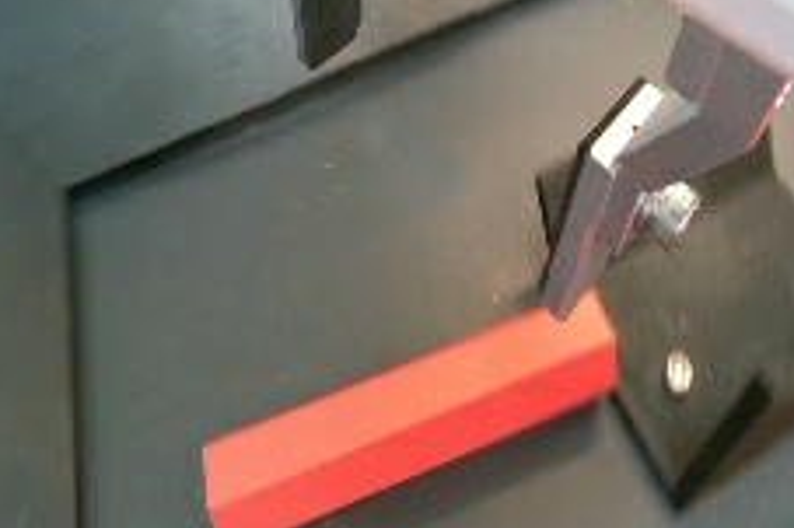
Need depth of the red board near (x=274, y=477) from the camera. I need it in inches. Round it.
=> 7 inches
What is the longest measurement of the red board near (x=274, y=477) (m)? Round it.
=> 0.15 metres
